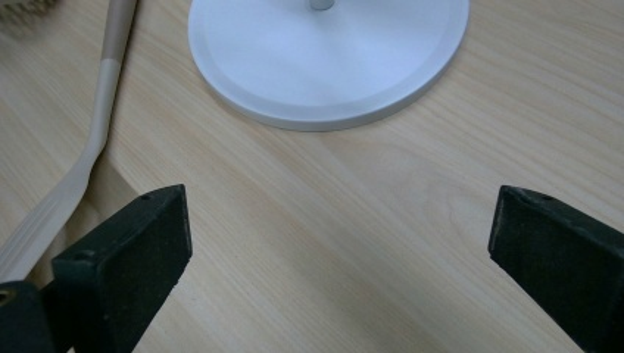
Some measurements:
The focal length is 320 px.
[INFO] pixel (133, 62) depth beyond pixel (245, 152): 1.6 inches
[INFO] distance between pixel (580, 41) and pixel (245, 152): 9.4 inches
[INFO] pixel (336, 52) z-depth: 8.7 inches
